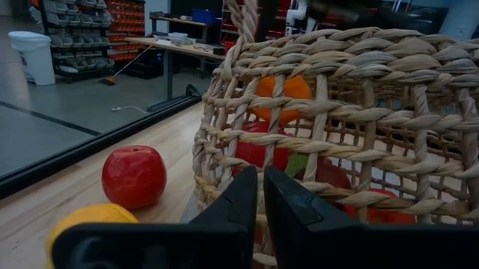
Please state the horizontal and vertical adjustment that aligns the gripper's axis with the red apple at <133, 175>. 5.7 inches left; 3.7 inches down
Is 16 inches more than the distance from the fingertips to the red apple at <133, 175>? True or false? True
